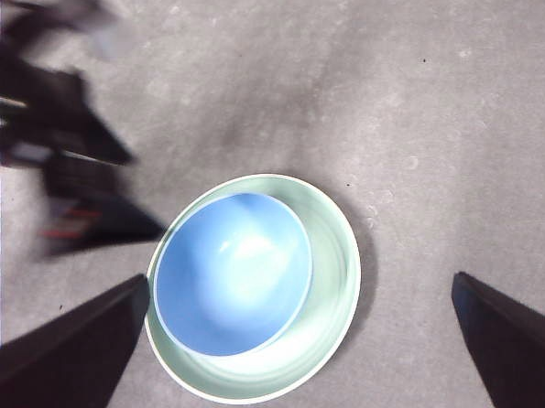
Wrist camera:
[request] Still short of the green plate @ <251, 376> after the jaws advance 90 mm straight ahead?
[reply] yes
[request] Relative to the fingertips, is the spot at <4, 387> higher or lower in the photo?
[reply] In the photo, the spot at <4, 387> appears lower than the fingertips.
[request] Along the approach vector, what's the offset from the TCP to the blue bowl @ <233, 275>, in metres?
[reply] Along where the gripper points, the separation between its tips and the blue bowl @ <233, 275> is 0.233 m.
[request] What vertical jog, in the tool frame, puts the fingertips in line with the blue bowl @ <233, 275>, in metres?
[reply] The up/down move of the end effector in its own frame that lines it up with the blue bowl @ <233, 275> is 0.150 m down.
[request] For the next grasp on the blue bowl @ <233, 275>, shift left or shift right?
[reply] Horizontally, the blue bowl @ <233, 275> is offset from the gripper to the left.
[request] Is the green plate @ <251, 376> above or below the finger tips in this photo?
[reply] The green plate @ <251, 376> appears below the finger tips in the photo.
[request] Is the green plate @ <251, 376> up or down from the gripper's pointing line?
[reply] In gripper coordinates, pointing straight at the green plate @ <251, 376> requires the gripper to move down.
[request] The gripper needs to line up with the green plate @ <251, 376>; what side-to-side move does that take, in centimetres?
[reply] Compared with the fingertips, the green plate @ <251, 376> sits off to the side by 4.2 cm to the left.
